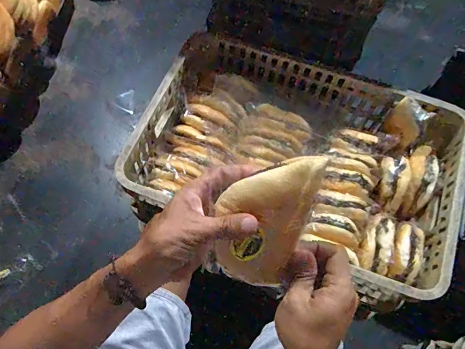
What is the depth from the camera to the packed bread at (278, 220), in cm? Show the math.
Edges: (296, 157), (250, 284)
Real size across the line of sight ≈ 12.8 cm
Size in the image = √((296 - 250)² + (284 - 157)²) = 135 px
Focal length ≈ 360 px
Depth = focal length × real size / size in the image = 360 × 12.8 / 135 = 34.1 cm
